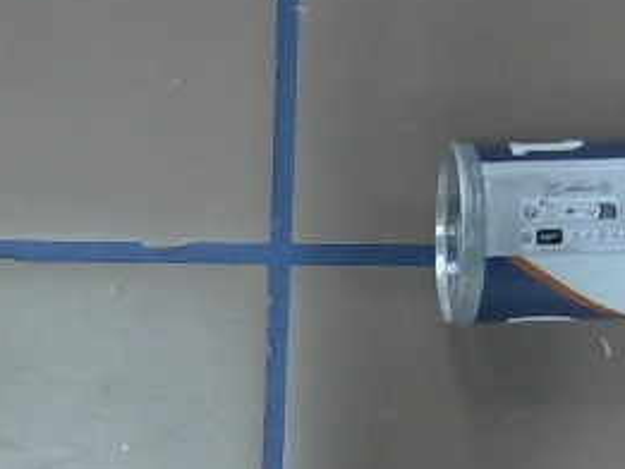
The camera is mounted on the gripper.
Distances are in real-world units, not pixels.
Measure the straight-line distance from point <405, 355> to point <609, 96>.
Approximately 14.6 centimeters.

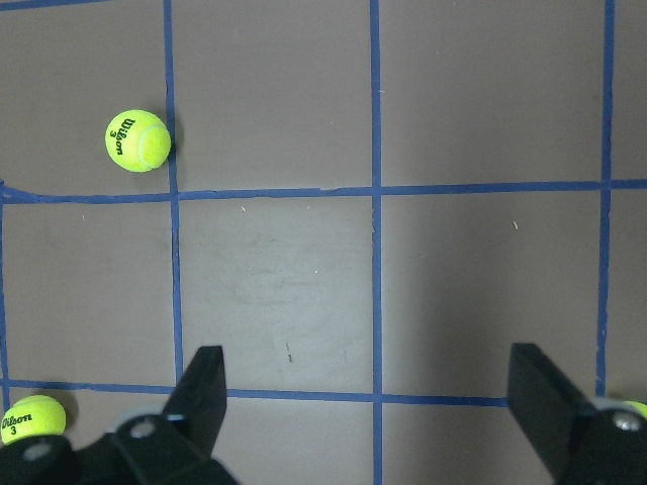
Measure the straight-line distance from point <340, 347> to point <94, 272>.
Approximately 31.2 centimeters.

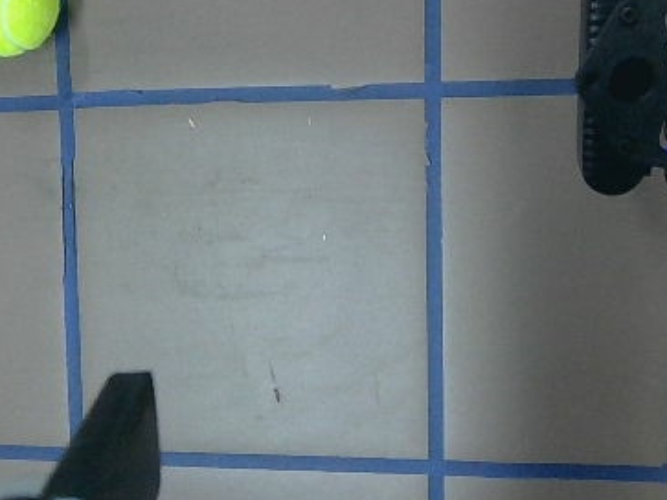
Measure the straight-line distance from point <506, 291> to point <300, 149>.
Approximately 15.4 centimeters.

